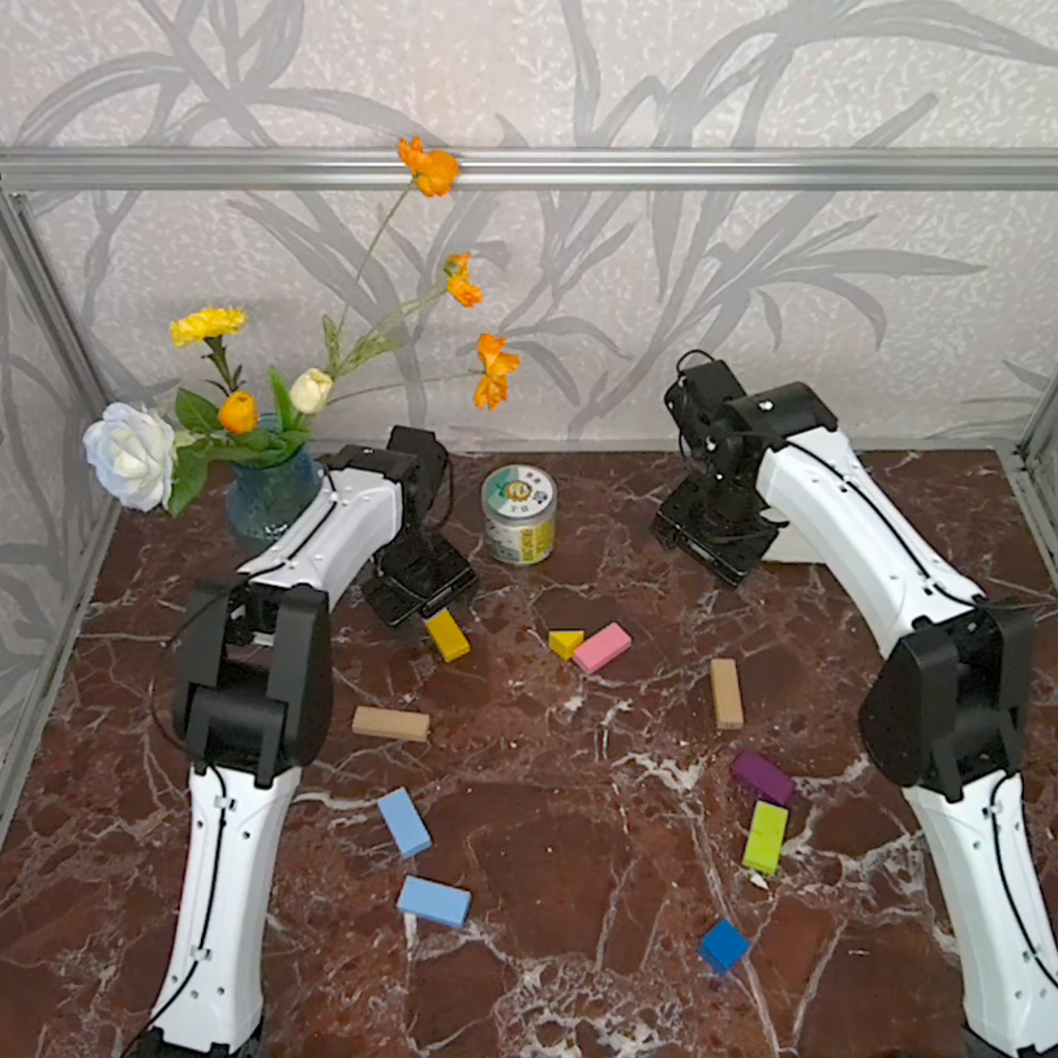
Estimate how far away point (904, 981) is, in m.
0.832
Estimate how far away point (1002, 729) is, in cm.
64.3
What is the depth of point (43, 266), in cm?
103.5
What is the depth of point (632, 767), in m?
0.954
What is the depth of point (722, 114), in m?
0.947
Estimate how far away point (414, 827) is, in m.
0.908
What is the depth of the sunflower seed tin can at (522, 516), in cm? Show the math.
Edges: (522, 462), (522, 569)
Real size ≈ 12.3 cm
Apparent size = 569 − 462 = 107 px
Focal length ≈ 960 px
Distance from the camera = focal length × real size / apparent size = 960 × 12.3 / 107 = 110.4 cm
